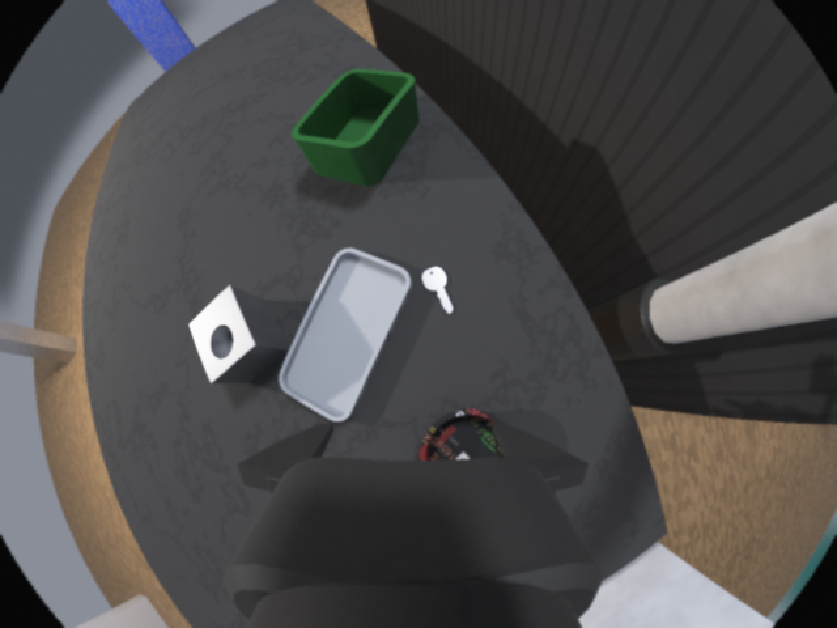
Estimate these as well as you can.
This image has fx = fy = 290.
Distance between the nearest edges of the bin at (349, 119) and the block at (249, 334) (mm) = 175
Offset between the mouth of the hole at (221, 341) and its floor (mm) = 27
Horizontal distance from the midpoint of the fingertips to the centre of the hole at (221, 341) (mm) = 203
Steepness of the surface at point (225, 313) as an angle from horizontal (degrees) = 0
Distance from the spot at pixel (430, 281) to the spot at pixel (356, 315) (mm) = 84
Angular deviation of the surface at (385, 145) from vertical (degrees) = 0
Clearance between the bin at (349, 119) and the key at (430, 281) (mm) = 131
